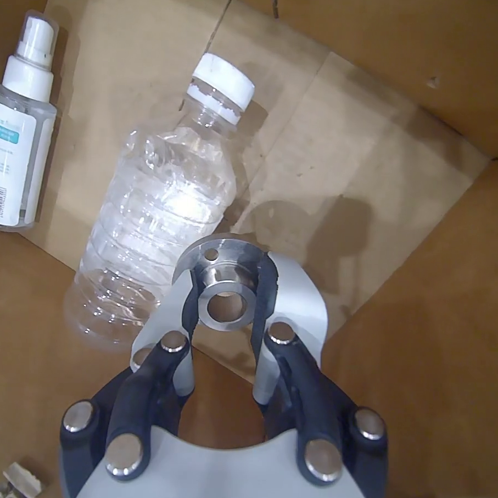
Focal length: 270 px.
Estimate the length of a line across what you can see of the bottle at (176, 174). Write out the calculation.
True span ≈ 18.1 cm
Opposite edges: (79, 332), (240, 71)
Apparent span = √((240 - 79)² + (332 - 71)²) = 307 px
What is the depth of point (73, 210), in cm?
20.9
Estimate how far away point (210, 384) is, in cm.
21.0
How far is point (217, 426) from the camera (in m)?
0.185
